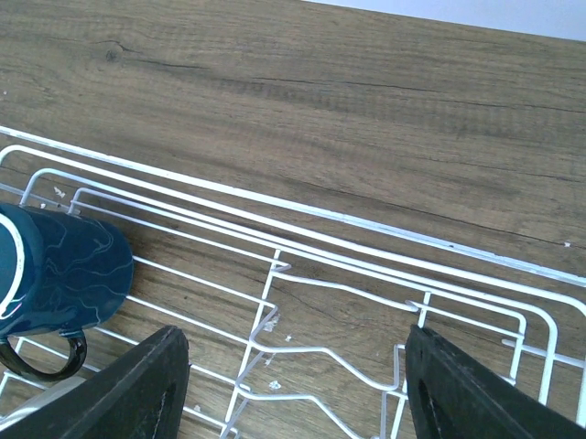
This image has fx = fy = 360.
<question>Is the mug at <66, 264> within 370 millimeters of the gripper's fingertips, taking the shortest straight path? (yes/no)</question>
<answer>Yes</answer>
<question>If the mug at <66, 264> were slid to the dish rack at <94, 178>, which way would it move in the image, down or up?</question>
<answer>up</answer>
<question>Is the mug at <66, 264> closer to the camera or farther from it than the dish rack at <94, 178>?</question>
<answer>closer</answer>
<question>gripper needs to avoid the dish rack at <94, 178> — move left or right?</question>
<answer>right</answer>
